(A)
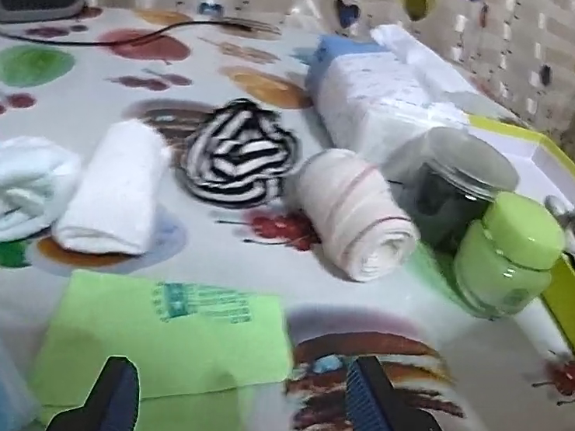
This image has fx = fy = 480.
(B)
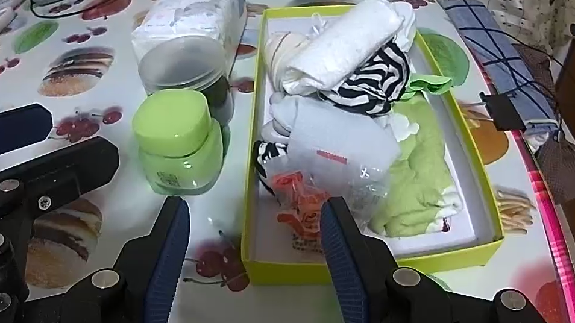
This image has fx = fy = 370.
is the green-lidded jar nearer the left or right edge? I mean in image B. left
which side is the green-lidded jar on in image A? right
